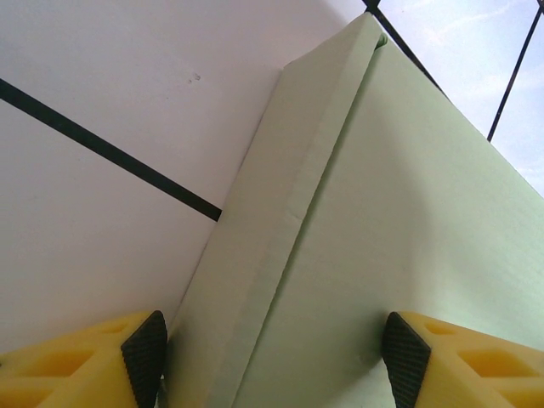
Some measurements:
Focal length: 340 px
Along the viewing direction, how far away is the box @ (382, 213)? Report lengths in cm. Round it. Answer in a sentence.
The box @ (382, 213) appears at a camera distance of 9 centimeters.
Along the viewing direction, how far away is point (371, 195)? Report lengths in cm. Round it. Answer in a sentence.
Point (371, 195) appears at a camera distance of 9 centimeters.
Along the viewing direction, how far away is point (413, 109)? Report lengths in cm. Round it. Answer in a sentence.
Point (413, 109) appears at a camera distance of 9 centimeters.
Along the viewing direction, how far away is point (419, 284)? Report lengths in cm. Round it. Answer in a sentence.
Point (419, 284) appears at a camera distance of 10 centimeters.
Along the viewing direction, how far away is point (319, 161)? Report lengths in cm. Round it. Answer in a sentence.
Point (319, 161) appears at a camera distance of 8 centimeters.
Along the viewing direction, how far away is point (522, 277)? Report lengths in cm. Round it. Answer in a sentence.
Point (522, 277) appears at a camera distance of 13 centimeters.
